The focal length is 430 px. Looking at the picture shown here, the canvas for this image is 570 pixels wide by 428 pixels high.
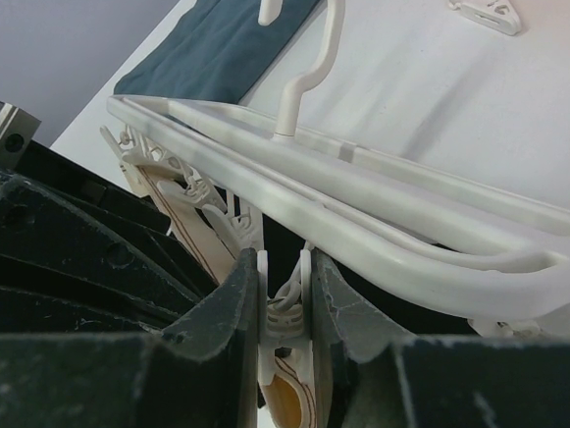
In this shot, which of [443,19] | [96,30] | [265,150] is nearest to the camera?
[265,150]

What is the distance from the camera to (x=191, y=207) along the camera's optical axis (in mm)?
226

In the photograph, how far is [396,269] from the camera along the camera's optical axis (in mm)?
115

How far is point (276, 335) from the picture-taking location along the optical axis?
0.426 ft

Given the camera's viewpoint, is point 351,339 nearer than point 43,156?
Yes

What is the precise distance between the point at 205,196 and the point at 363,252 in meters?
0.119

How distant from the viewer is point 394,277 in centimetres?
11.5

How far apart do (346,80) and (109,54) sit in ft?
1.561

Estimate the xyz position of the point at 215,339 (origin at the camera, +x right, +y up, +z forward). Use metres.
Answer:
(-0.012, -0.022, 0.075)

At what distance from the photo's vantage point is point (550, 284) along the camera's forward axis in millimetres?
122

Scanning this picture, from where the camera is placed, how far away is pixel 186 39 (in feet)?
1.631

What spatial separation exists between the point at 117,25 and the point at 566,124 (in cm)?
64.7

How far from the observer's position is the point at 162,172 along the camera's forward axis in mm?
248

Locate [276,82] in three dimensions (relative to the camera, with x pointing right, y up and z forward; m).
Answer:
(-0.009, 0.133, 0.428)

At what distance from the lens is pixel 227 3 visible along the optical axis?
19.06 inches

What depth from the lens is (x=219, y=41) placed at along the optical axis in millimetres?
457

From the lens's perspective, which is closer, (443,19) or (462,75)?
(462,75)

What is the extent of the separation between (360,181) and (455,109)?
0.160m

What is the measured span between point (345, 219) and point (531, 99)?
229 millimetres

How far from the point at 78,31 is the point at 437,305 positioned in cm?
70.8

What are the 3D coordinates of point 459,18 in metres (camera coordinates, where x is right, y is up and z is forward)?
(0.146, 0.163, 0.347)

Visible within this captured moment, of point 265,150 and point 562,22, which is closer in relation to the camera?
point 265,150

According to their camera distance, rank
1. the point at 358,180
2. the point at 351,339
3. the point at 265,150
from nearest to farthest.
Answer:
the point at 351,339 → the point at 358,180 → the point at 265,150
